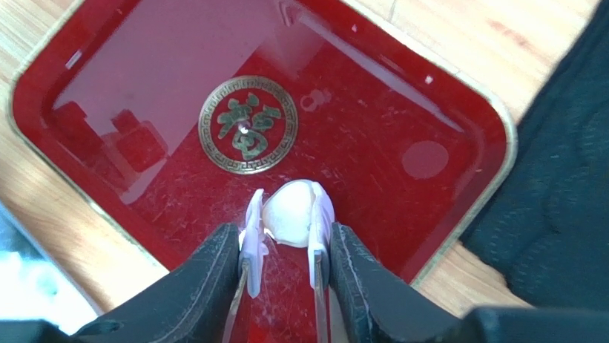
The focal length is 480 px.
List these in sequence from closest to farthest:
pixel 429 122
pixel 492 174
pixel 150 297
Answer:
pixel 150 297, pixel 492 174, pixel 429 122

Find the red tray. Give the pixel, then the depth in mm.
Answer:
(124, 73), 275 mm

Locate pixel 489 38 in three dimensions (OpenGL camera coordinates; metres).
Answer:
(0.098, 0.071, -0.260)

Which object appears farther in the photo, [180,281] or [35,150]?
[35,150]

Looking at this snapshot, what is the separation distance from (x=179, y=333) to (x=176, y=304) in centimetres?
1.8

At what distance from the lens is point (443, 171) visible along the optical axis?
245mm

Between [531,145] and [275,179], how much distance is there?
0.128 m

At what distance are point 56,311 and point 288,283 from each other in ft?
0.422

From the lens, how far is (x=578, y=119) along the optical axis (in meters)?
0.238

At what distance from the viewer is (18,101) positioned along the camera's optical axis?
0.862 feet

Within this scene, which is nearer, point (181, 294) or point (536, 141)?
point (181, 294)

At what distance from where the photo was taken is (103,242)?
25.8cm

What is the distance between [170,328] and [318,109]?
198 millimetres

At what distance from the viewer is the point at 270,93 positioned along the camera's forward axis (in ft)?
0.864

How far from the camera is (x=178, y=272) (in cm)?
10.3

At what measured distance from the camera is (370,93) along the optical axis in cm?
25.8

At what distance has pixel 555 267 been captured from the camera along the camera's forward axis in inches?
8.77

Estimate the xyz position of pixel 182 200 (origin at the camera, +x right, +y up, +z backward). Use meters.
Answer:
(-0.067, -0.016, -0.256)
